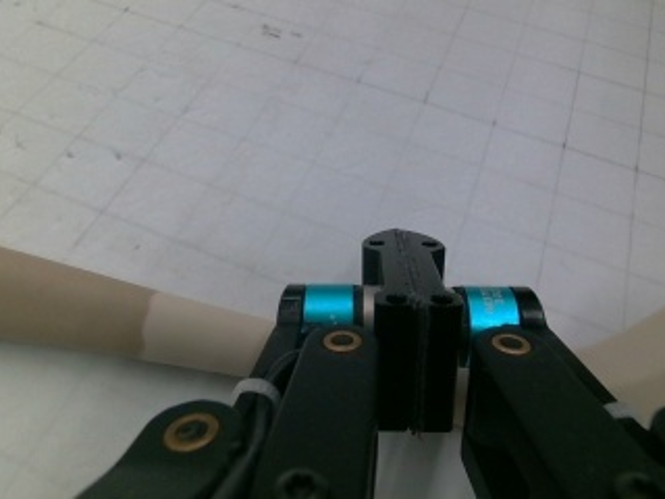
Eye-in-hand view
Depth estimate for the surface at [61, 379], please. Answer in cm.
approx. 10.9 cm
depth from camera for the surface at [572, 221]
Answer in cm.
approx. 13.1 cm
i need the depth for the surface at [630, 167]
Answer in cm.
approx. 14.2 cm
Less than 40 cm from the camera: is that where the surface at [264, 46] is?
yes
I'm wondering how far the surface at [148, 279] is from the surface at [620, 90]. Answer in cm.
approx. 17.1 cm
